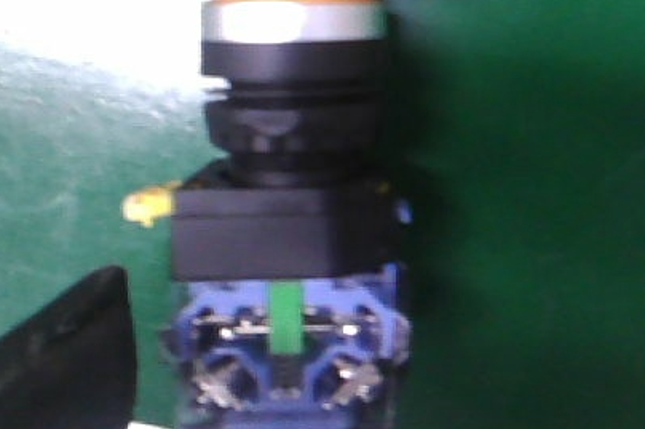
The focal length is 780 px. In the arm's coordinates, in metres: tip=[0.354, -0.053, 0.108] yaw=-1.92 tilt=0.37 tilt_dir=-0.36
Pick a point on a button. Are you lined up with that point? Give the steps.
Button: pixel (286, 179)
Going straight down, the gripper lands at: (415, 326)
Gap right in the picture ≈ -0.017 m
Gap up in the picture ≈ 0.023 m
Picture right, in the arm's axes = (cos(yaw), sin(yaw)) = (cos(-1.92), sin(-1.92)) = (-0.342, -0.940)
Picture up, in the arm's axes = (-sin(yaw), cos(yaw)) = (0.940, -0.342)
Move = gap right * picture right + gap up * picture up = -0.017 * (-0.342, -0.940) + 0.023 * (0.940, -0.342) = (0.027, 0.008) m
Goal = tip + move = (0.354, -0.053) + (0.027, 0.008) = (0.381, -0.045) m
Length of the move = sqrt(0.027^2 + 0.008^2) = 0.028 m
Lined up (within 0.02 m)? 0.028 >= 0.02, so no
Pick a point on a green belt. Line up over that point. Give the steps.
Green belt: pixel (609, 66)
Going straight down, the gripper lands at: (415, 326)
Gap right in the picture ≈ 0.037 m
Gap up in the picture ≈ 0.039 m
Picture right, in the arm's axes = (cos(yaw), sin(yaw)) = (cos(-1.92), sin(-1.92)) = (-0.342, -0.940)
Picture up, in the arm's axes = (-sin(yaw), cos(yaw)) = (0.940, -0.342)
Move = gap right * picture right + gap up * picture up = 0.037 * (-0.342, -0.940) + 0.039 * (0.940, -0.342) = (0.024, -0.048) m
Goal = tip + move = (0.354, -0.053) + (0.024, -0.048) = (0.378, -0.101) m
Length of the move = sqrt(0.024^2 + (-0.048)^2) = 0.054 m
Lined up to begin with (within 0.02 m)? 0.054 >= 0.02, so no
